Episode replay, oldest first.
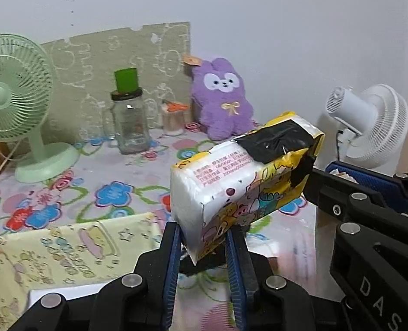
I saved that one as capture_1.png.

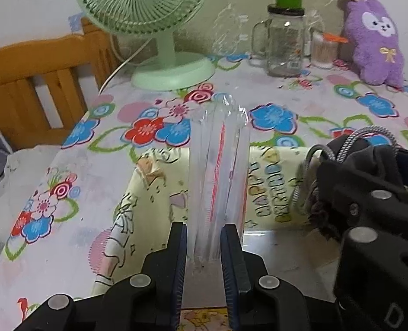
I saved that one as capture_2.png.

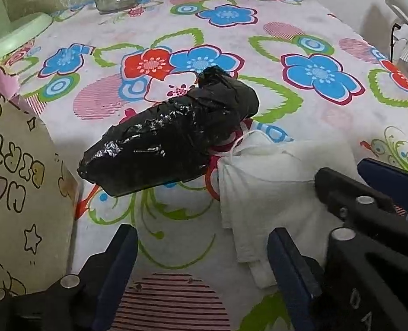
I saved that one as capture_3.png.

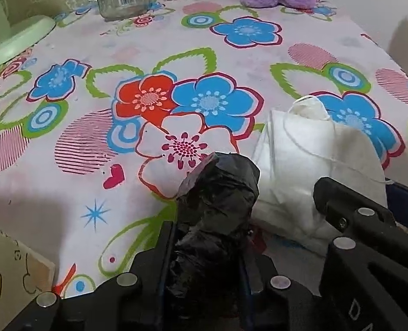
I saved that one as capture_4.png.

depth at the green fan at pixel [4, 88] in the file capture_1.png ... 14 in
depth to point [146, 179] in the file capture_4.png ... 6 in
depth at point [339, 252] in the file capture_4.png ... 3 in
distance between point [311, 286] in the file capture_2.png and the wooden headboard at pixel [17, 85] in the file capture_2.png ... 34 in
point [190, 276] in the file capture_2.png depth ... 8 in
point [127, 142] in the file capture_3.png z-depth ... 5 in
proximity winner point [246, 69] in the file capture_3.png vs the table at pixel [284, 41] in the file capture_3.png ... point [246, 69] in the file capture_3.png
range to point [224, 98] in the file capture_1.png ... 25 in
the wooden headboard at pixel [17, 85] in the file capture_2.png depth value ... 25 in
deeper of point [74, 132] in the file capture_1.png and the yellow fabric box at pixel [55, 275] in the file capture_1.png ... point [74, 132] in the file capture_1.png
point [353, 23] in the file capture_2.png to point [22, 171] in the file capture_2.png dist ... 31 in
